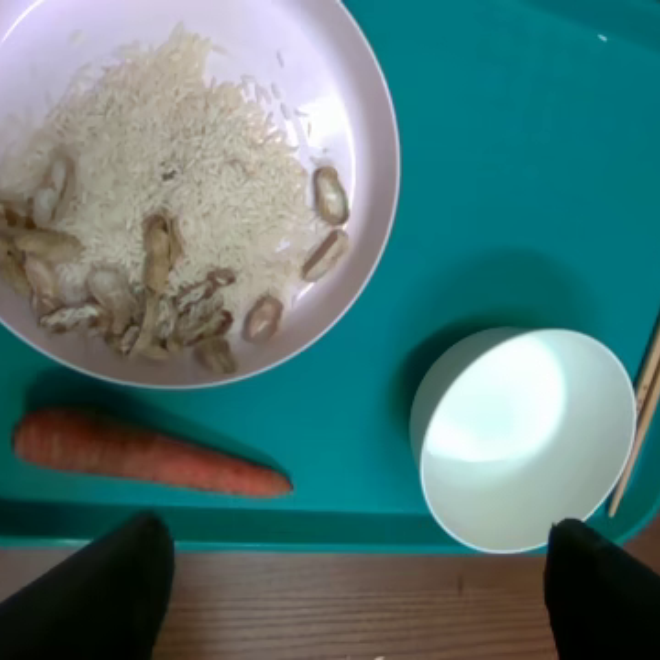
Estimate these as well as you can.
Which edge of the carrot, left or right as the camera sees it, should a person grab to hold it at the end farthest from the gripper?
left
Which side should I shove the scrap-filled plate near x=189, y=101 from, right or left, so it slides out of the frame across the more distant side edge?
left
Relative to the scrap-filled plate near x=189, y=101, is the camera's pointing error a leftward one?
no
